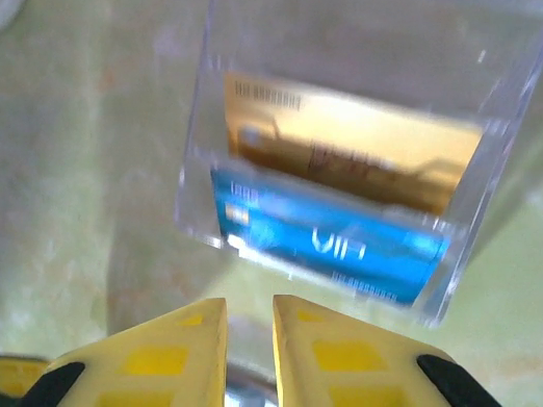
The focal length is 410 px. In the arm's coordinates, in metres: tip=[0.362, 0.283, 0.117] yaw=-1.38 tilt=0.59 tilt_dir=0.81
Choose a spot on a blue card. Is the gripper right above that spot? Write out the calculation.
Blue card: pixel (343, 245)
Going straight down, the gripper lands at: (316, 253)
Error right in the picture ≈ 0.011 m
Error up in the picture ≈ 0.005 m
Picture right, in the arm's axes = (cos(yaw), sin(yaw)) = (cos(-1.38), sin(-1.38)) = (0.190, -0.982)
Picture up, in the arm's axes = (-sin(yaw), cos(yaw)) = (0.982, 0.190)
Move = error right * picture right + error up * picture up = 0.011 * (0.190, -0.982) + 0.005 * (0.982, 0.190) = (0.007, -0.010) m
Goal = tip + move = (0.362, 0.283) + (0.007, -0.010) = (0.369, 0.273) m
Length of the move = sqrt(0.007^2 + (-0.010)^2) = 0.012 m
Lined up (within 0.02 m)? 0.012 < 0.02, so yes
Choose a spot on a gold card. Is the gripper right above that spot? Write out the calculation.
Gold card: pixel (354, 142)
Going straight down, the gripper lands at: (316, 253)
Error right in the picture ≈ 0.019 m
Error up in the picture ≈ 0.043 m
Picture right, in the arm's axes = (cos(yaw), sin(yaw)) = (cos(-1.38), sin(-1.38)) = (0.190, -0.982)
Picture up, in the arm's axes = (-sin(yaw), cos(yaw)) = (0.982, 0.190)
Move = error right * picture right + error up * picture up = 0.019 * (0.190, -0.982) + 0.043 * (0.982, 0.190) = (0.046, -0.010) m
Goal = tip + move = (0.362, 0.283) + (0.046, -0.010) = (0.408, 0.273) m
Length of the move = sqrt(0.046^2 + (-0.010)^2) = 0.047 m
Lined up (within 0.02 m)? 0.047 >= 0.02, so no
